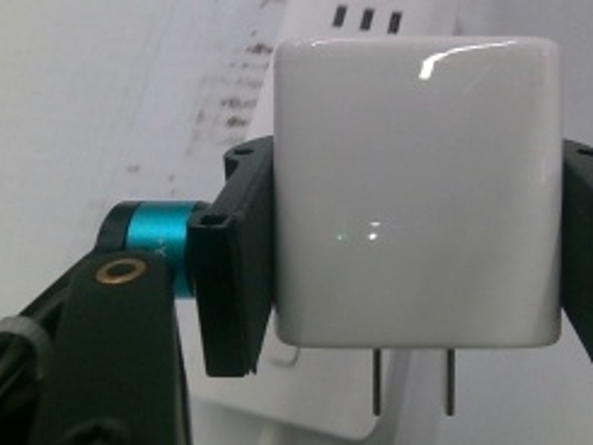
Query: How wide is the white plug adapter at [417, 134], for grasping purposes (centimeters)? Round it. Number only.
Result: 5
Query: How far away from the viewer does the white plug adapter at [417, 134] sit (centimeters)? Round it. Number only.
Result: 9
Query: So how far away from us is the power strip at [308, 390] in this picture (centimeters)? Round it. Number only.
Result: 21
